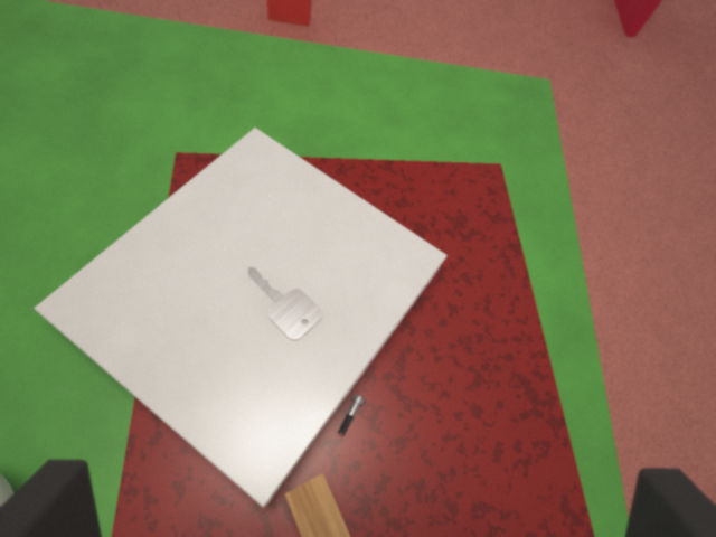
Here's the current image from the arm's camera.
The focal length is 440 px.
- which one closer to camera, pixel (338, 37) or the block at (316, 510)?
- the block at (316, 510)
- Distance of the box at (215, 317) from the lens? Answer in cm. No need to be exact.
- 25 centimeters
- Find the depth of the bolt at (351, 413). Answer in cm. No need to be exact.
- 26 centimeters
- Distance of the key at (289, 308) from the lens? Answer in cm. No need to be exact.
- 26 centimeters
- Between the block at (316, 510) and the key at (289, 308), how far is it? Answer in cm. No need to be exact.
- 11 centimeters
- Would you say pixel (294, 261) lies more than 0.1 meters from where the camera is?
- yes
